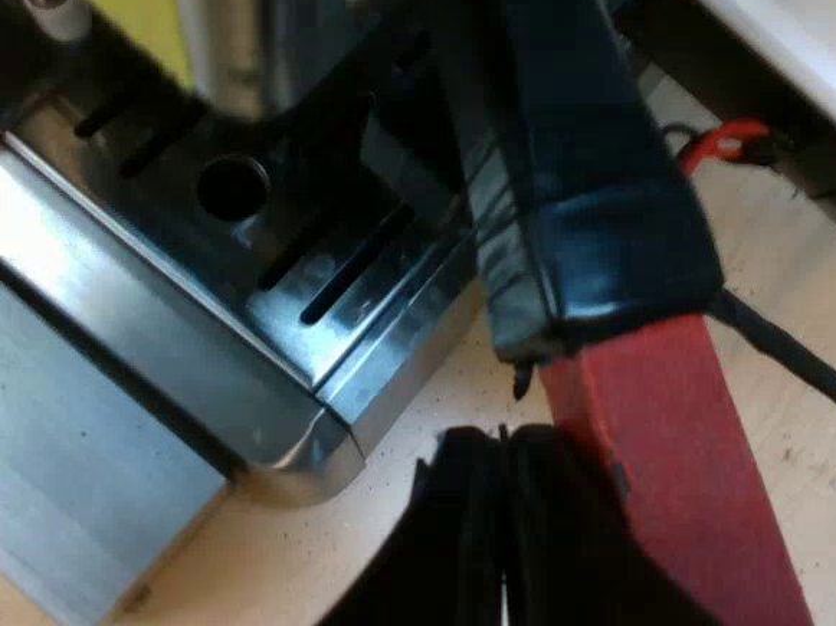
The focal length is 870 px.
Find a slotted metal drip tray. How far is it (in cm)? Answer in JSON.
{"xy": [266, 226], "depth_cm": 23.9}
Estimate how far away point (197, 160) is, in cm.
24.0
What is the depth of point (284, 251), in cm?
23.9
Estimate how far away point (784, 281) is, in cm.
34.2
